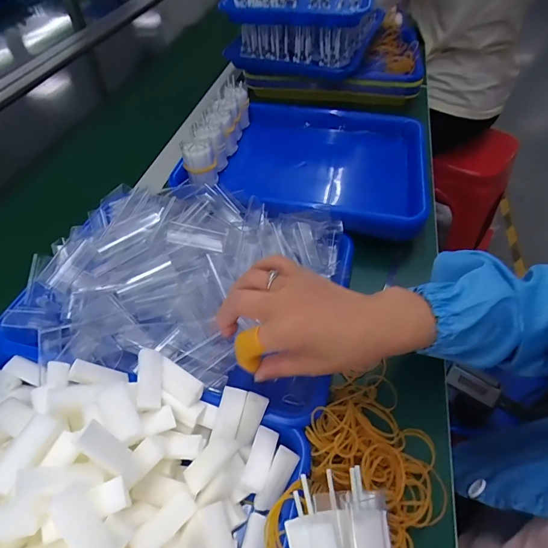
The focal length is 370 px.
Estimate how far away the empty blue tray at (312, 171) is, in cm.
55.1
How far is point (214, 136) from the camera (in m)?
0.519
